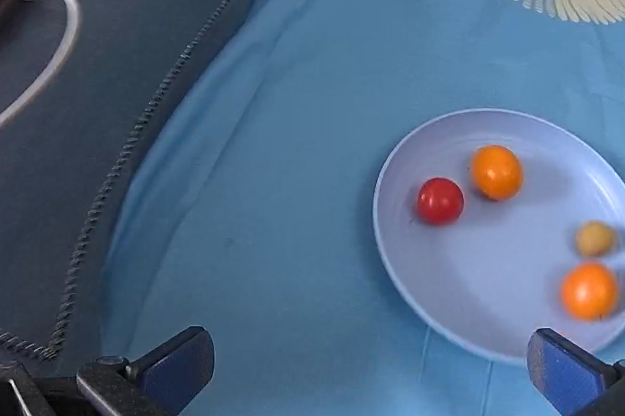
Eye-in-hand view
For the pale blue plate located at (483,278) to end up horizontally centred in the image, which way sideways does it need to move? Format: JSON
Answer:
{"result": "left"}
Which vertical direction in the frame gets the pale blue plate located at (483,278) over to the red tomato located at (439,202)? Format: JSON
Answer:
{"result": "up"}
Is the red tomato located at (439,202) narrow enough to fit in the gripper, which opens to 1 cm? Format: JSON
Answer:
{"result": false}
